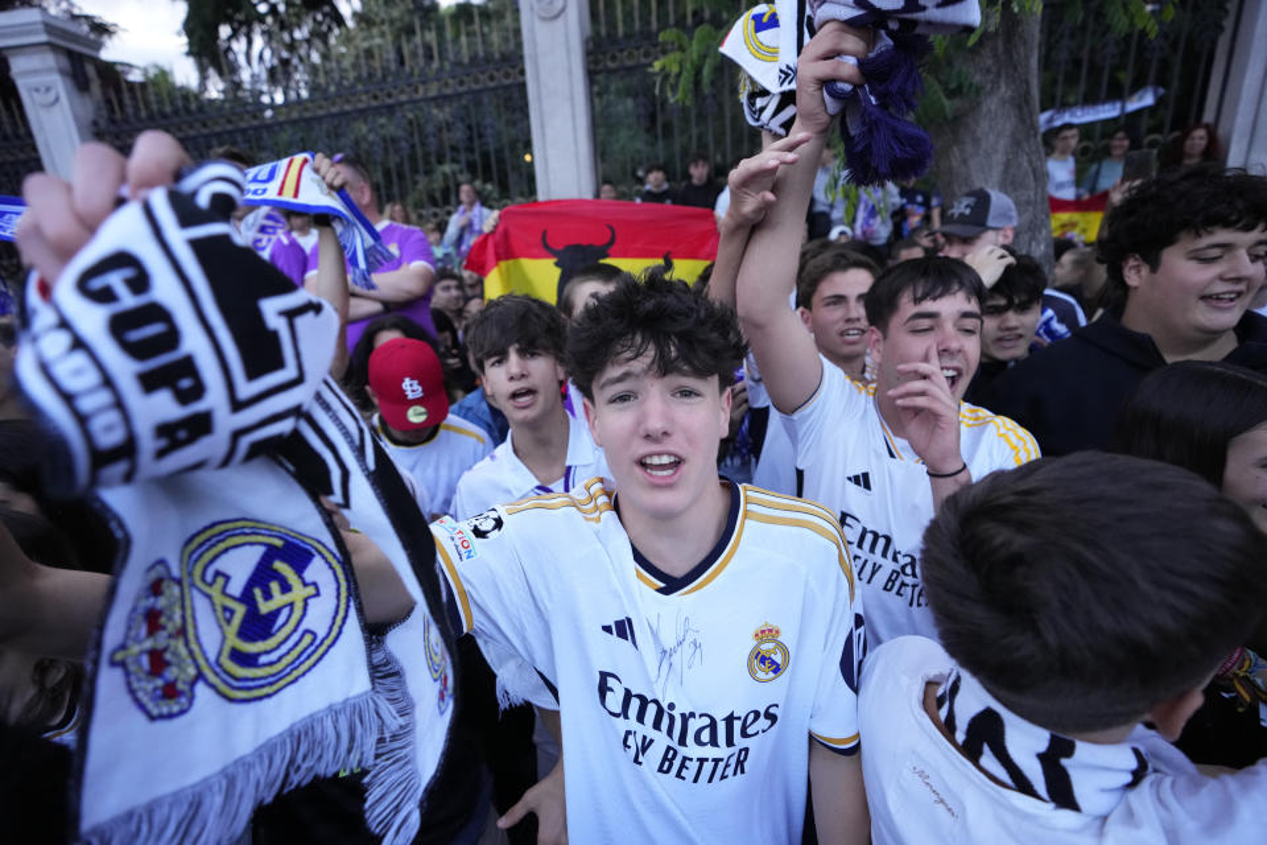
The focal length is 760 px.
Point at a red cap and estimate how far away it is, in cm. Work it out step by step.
Pixel: (408, 384)
Endpoints: (391, 339), (425, 427)
Apparent size = sqrt((425 - 391)^2 + (427 - 339)^2) = 94 px
Physical size: about 17.7 cm
Distance = focal length * physical size / apparent size = 760 * 17.7 / 94 = 143.1 cm
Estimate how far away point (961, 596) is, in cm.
60.1
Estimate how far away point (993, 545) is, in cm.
58.4
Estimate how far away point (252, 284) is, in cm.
44.1
